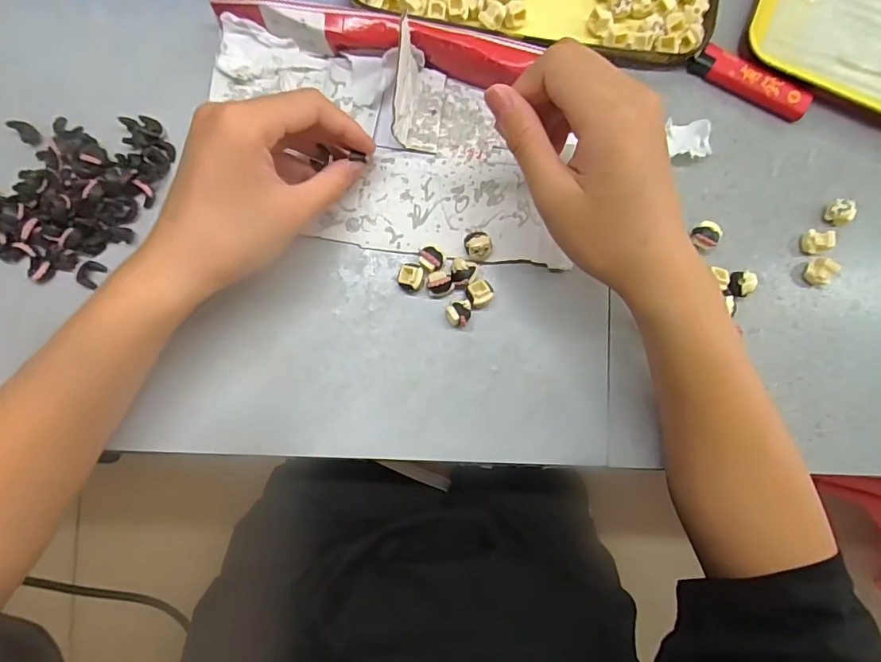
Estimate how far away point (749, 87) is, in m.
0.30
